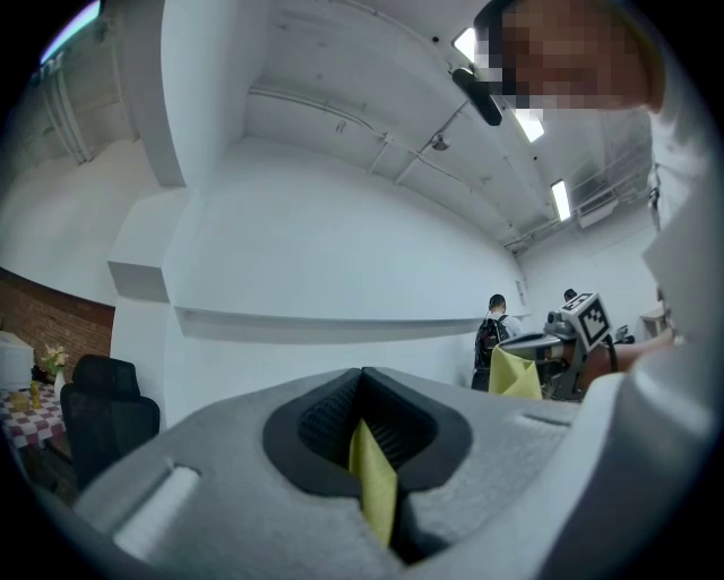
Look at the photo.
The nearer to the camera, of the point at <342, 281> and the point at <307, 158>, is the point at <342, 281>.
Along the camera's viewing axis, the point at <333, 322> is 1.1 m out.
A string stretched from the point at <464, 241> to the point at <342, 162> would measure 1.8 m.
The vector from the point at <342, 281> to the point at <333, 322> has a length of 0.3 m.
